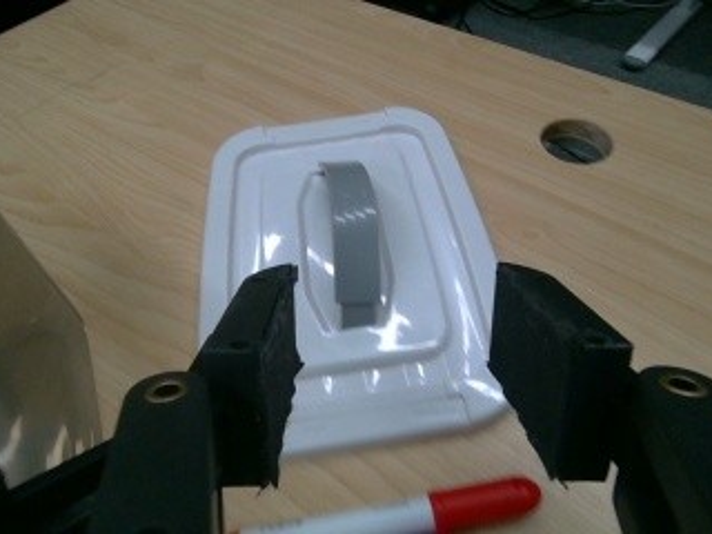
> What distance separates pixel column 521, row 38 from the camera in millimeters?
about 1607 mm
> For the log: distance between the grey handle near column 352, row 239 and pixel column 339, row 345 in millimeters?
about 56 mm
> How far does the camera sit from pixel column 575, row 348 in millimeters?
about 68 mm
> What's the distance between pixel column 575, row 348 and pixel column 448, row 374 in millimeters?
about 180 mm
